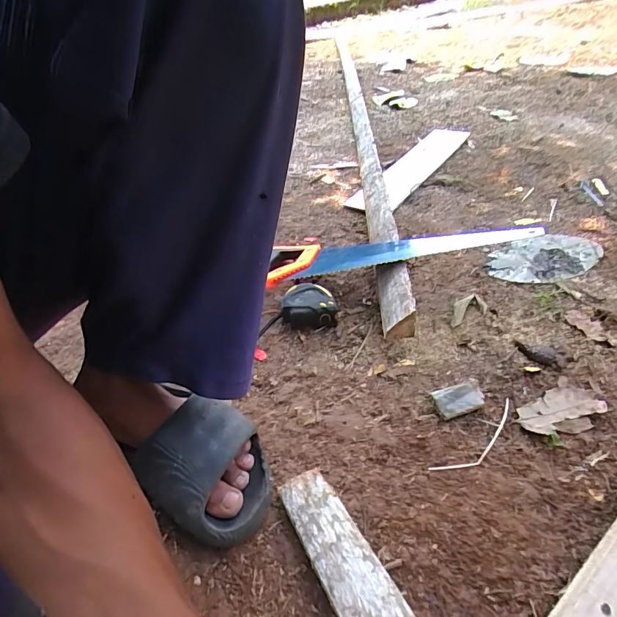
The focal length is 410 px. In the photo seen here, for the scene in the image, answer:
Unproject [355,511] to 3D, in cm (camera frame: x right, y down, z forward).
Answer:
(4.6, 20.0, 40.4)

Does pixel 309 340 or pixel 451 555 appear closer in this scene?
pixel 451 555

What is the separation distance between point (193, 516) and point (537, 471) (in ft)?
1.145

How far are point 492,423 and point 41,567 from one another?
430 millimetres

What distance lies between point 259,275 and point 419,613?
313 millimetres

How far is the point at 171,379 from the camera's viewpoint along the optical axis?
0.383 metres

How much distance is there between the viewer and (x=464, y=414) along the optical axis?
47.2 cm

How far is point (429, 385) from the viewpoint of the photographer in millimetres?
513

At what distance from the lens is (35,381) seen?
0.236 m

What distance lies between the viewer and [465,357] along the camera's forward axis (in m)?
0.547

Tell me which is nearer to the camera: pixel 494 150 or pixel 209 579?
pixel 209 579

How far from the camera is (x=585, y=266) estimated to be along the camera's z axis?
669 mm

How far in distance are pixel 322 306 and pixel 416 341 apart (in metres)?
0.140

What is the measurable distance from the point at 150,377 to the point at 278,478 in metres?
0.173

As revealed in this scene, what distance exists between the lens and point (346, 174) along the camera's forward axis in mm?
1012

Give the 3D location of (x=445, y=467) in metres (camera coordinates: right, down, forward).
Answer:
(0.144, 0.167, 0.432)

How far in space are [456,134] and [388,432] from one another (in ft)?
3.017

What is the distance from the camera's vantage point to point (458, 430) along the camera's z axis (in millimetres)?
462

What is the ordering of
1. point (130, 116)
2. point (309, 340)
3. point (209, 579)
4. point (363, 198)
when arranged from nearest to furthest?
point (130, 116)
point (209, 579)
point (309, 340)
point (363, 198)

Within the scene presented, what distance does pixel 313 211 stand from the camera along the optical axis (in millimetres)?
879

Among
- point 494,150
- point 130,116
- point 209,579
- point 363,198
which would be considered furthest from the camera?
point 494,150

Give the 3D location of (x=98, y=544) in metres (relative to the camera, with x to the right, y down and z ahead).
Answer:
(-0.121, 0.137, 0.237)
